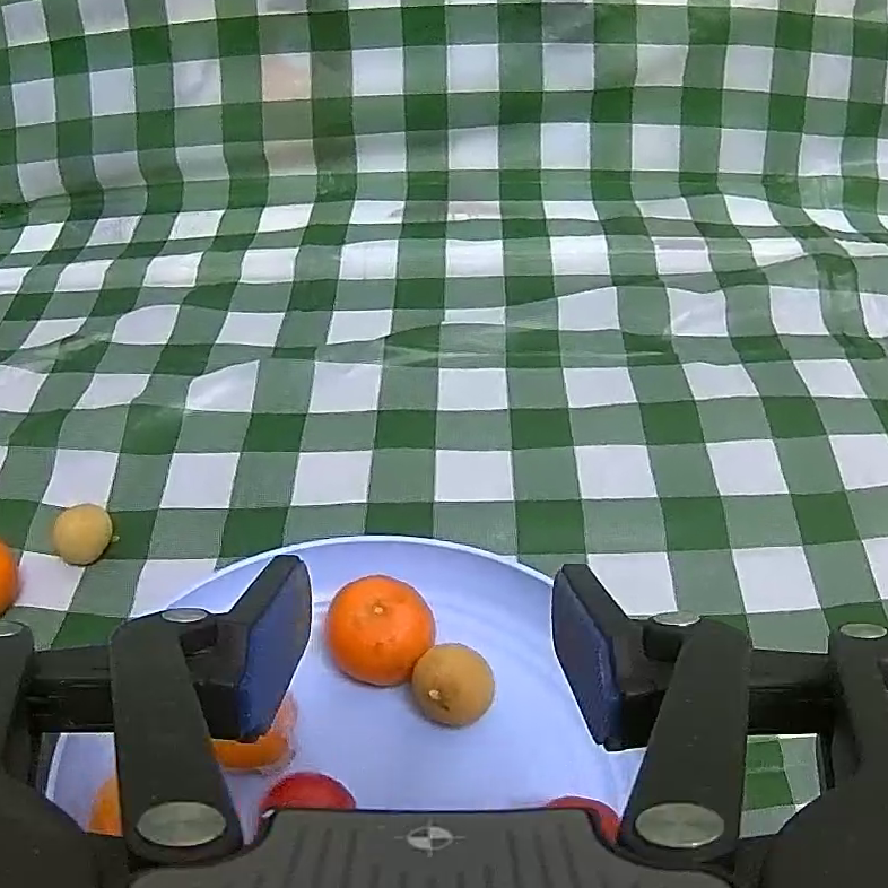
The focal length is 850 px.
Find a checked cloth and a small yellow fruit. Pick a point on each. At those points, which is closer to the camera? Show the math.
Checked cloth: pixel (719, 115), depth ≈ 51.9 cm
Small yellow fruit: pixel (454, 687), depth ≈ 25.5 cm
Compare the depths: 25.5 < 51.9
Closer to the camera: small yellow fruit
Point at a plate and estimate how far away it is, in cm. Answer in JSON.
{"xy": [530, 752], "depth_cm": 25.4}
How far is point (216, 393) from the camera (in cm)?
40.0
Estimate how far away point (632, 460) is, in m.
0.361
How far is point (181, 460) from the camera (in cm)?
37.2
